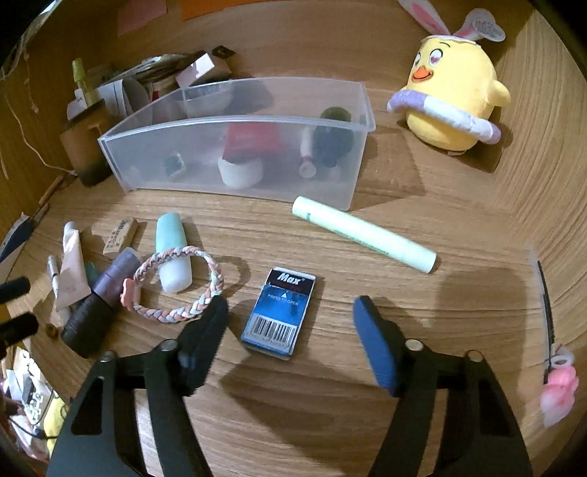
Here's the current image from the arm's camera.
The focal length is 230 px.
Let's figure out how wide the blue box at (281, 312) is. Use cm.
2.8 centimetres.
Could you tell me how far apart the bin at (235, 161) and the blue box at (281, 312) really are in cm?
11.4 centimetres.
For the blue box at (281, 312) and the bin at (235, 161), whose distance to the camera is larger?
The bin.
